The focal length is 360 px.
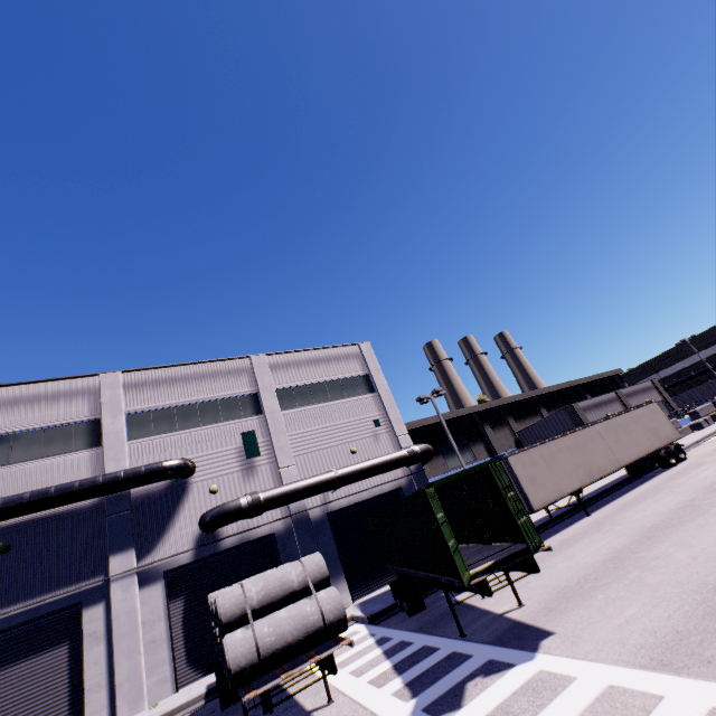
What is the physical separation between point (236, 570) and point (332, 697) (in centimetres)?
1014

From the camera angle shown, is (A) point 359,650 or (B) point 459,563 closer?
(B) point 459,563

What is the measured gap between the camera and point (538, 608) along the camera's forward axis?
363 inches

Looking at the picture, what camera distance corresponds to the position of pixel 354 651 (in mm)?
11602

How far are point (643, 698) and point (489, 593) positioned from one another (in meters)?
3.17

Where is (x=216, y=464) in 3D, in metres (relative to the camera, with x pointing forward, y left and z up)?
(19.16, 7.57, -5.72)

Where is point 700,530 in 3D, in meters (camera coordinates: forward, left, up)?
(10.04, -9.62, -4.85)

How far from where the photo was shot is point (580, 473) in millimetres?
18750

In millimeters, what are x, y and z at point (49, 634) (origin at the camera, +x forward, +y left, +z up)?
(14070, 12114, -10883)

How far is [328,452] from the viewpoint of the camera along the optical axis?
21.7 m

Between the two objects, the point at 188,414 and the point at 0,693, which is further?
the point at 188,414

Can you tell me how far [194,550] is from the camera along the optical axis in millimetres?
16859

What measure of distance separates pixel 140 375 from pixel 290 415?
8712 millimetres

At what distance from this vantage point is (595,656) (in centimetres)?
624

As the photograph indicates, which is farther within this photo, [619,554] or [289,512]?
[289,512]

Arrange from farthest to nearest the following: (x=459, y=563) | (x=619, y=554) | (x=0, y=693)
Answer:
(x=0, y=693), (x=619, y=554), (x=459, y=563)

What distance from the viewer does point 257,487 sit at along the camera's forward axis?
1930 centimetres

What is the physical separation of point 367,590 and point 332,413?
32.5ft

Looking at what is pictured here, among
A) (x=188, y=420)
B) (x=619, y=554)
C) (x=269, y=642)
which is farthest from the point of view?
(x=188, y=420)

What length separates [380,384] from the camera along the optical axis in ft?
83.9

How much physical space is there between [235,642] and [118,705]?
12287mm

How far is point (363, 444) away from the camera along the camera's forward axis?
22.8 meters

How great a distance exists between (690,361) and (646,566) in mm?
65433
